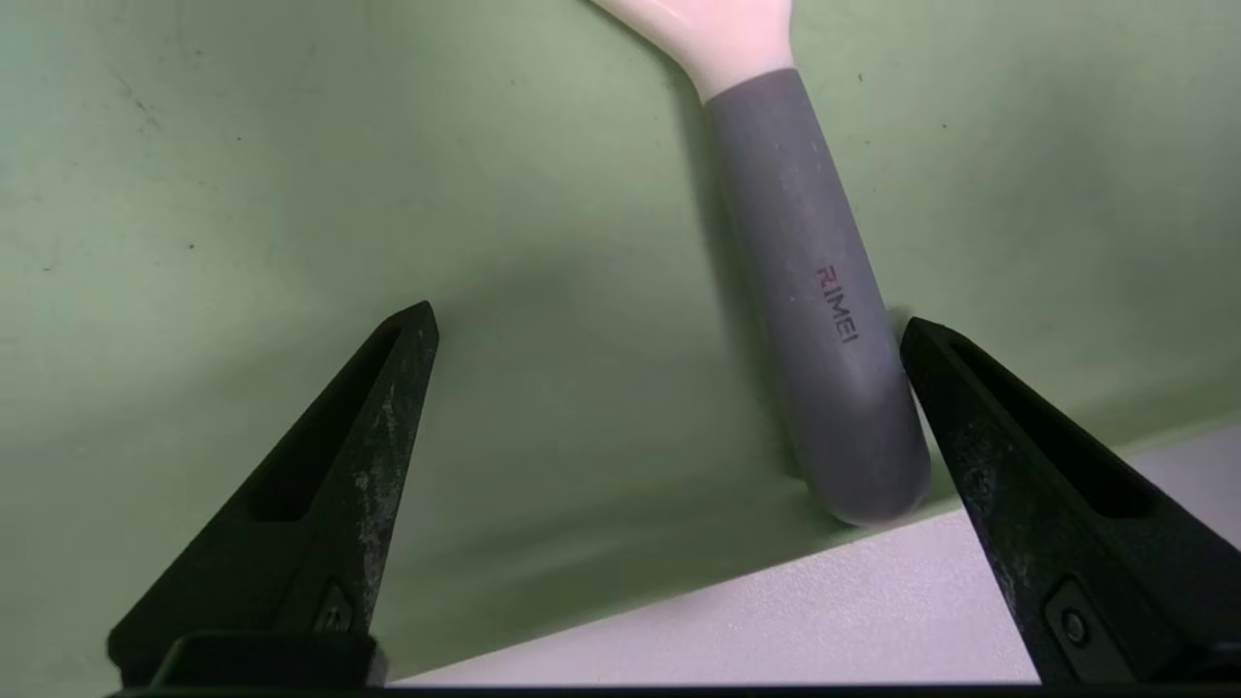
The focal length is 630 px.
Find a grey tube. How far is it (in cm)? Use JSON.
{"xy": [850, 413], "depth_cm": 10.6}
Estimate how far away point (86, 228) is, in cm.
11.5
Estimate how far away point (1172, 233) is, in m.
0.12
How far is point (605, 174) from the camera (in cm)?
11.7
